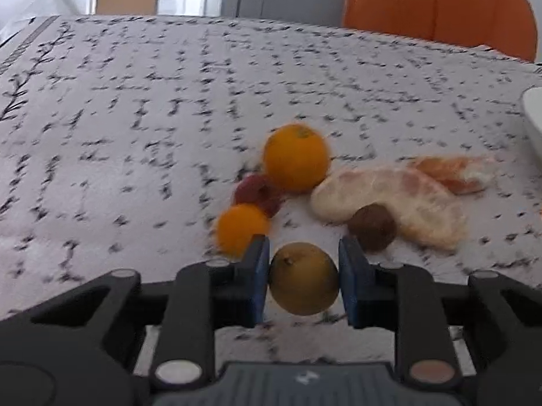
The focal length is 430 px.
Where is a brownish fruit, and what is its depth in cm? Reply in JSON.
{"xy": [303, 279], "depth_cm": 12.3}
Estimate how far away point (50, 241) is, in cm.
17.2
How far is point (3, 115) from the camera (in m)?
0.246
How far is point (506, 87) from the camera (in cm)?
45.2
